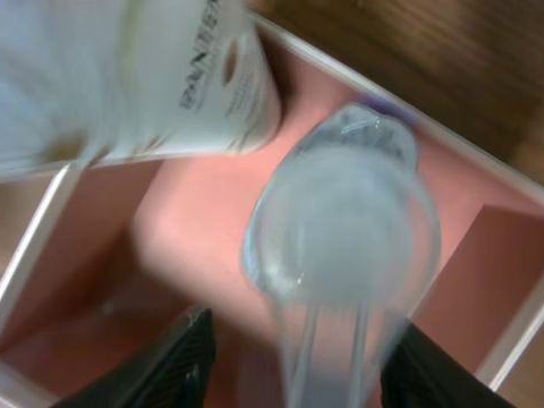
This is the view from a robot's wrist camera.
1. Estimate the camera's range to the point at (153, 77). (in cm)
7.2
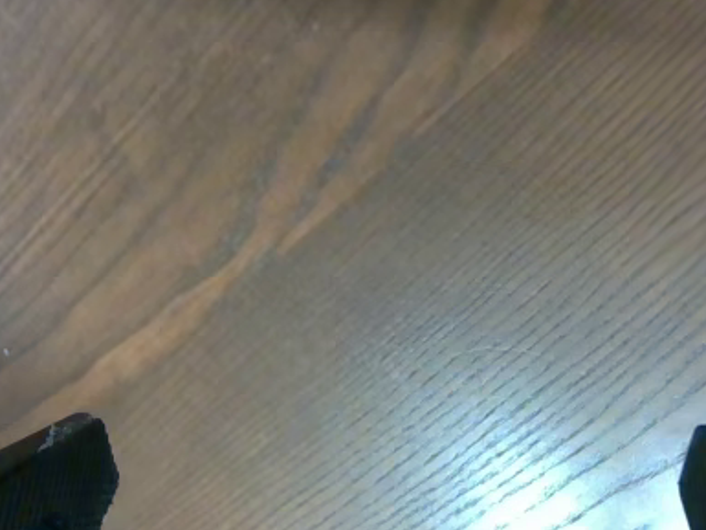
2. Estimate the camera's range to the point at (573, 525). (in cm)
24.5
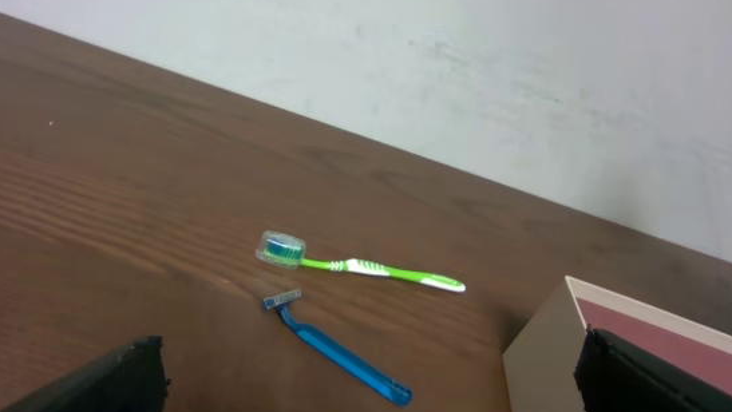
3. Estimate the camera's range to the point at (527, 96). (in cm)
57.5
